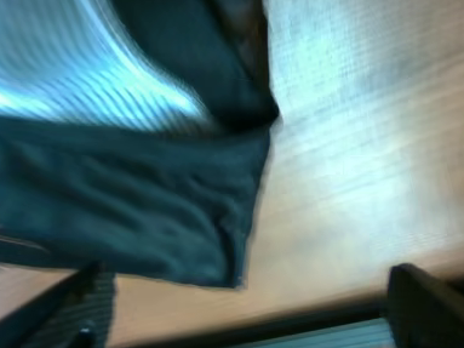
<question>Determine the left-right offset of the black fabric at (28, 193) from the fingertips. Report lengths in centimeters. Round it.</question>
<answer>Close to 10 cm left.</answer>
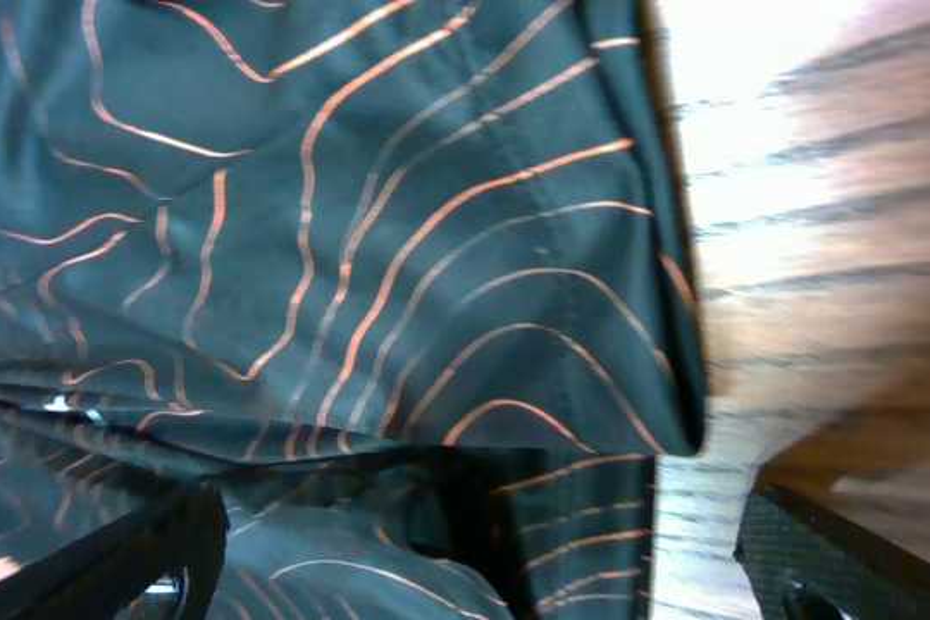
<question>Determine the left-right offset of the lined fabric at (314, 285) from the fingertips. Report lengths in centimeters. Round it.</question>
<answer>Close to 4 cm left.</answer>
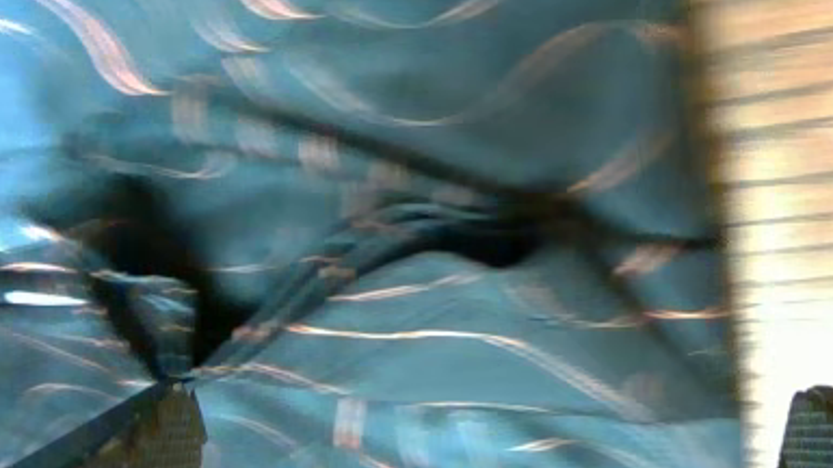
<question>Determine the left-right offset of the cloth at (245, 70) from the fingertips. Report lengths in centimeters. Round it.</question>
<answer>Close to 6 cm left.</answer>
